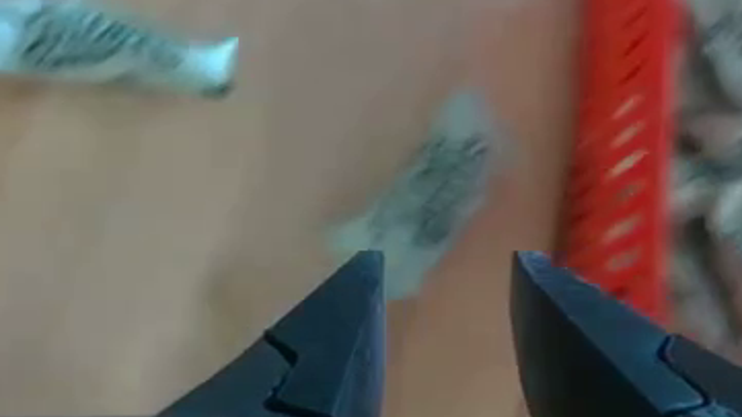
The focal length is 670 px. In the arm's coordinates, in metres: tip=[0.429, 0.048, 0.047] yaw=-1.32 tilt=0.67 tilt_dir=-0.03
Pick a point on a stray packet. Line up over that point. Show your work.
Stray packet: pixel (420, 198)
Spot straight below the gripper: (394, 313)
Gap right in the image: about 0.004 m
Gap up in the image: about 0.027 m
Image right, in the arm's axes = (cos(yaw), sin(yaw)) = (cos(-1.32), sin(-1.32)) = (0.248, -0.969)
Image up, in the arm's axes = (-sin(yaw), cos(yaw)) = (0.969, 0.248)
Move = gap right * image right + gap up * image up = 0.004 * (0.248, -0.969) + 0.027 * (0.969, 0.248) = (0.027, 0.003) m
New position = tip + move = (0.429, 0.048) + (0.027, 0.003) = (0.456, 0.051) m
Distance to move = sqrt(0.027^2 + 0.003^2) = 0.027 m
Lined up before moving (within 0.02 m)? 0.027 >= 0.02, so no
